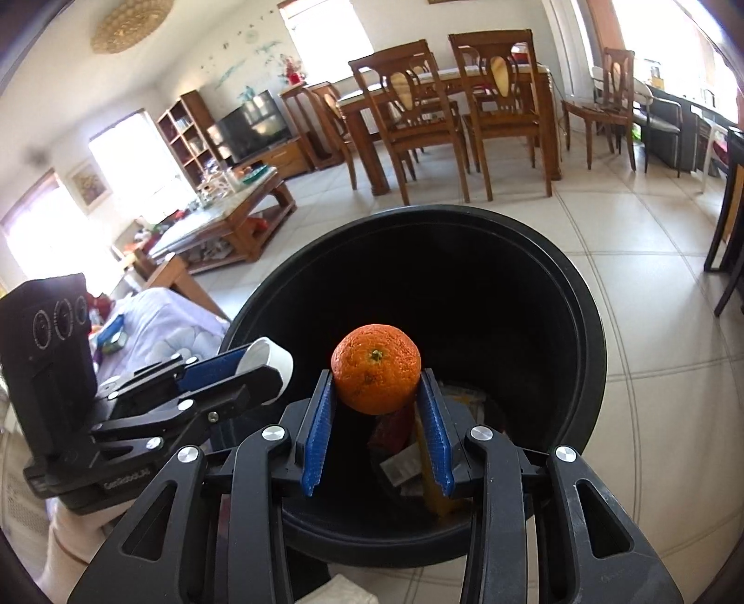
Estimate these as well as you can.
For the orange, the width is 4 centimeters.
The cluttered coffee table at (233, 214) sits 177 centimeters from the camera.
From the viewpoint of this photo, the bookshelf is 304 centimeters away.
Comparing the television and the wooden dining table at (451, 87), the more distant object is the television.
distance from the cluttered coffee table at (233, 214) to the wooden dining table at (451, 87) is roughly 164 centimeters
